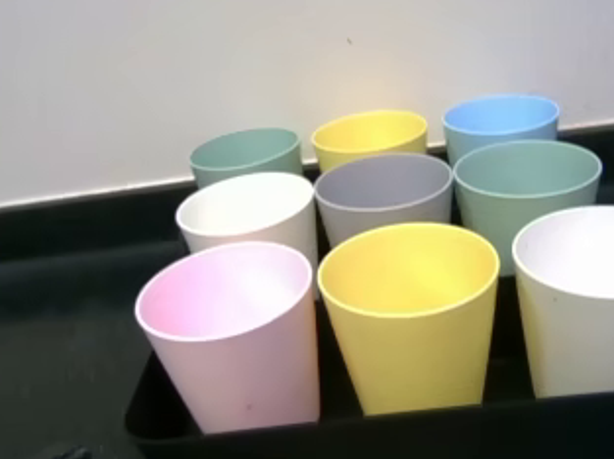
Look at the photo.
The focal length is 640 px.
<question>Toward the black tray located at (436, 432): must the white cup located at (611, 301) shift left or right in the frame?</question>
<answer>left</answer>
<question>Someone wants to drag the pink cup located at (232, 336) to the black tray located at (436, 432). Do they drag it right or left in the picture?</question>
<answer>right</answer>
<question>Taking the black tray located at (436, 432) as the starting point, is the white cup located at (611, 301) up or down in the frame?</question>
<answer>up</answer>
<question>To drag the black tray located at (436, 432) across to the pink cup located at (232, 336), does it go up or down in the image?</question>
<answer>up</answer>
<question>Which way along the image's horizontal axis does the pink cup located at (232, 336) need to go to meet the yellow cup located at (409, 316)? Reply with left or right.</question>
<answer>right</answer>
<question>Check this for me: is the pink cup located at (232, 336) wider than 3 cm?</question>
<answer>yep</answer>
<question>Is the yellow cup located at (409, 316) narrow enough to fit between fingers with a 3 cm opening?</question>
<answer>nope</answer>
